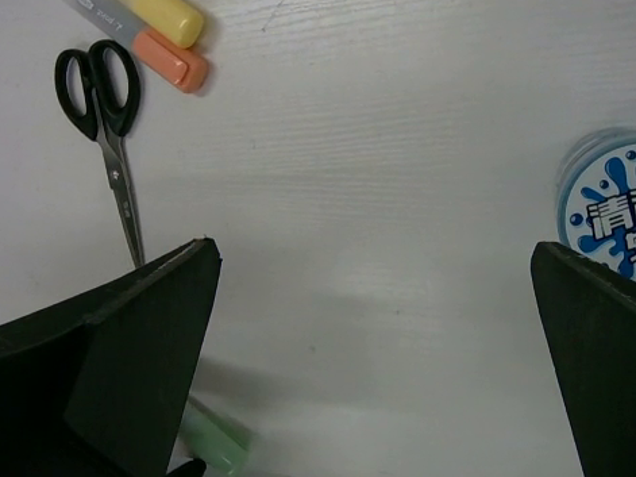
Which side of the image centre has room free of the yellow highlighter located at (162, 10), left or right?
right
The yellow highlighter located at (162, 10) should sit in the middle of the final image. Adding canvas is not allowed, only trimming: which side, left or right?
right
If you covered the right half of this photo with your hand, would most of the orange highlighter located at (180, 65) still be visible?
yes
